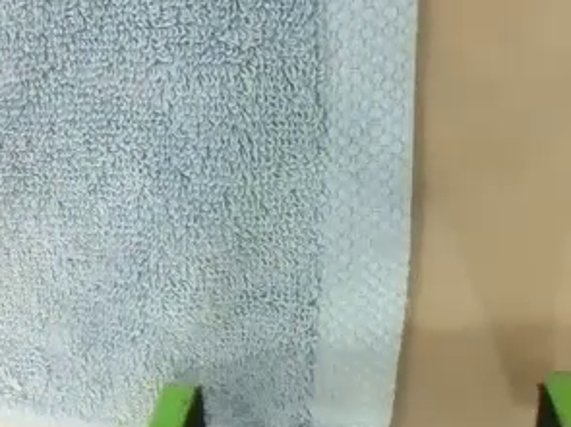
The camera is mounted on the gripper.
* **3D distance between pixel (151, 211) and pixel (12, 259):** 1.5 inches.
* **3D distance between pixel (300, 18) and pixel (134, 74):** 1.4 inches.
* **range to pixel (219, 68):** 5.3 inches.
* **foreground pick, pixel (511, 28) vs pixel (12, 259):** Pixel (511, 28).
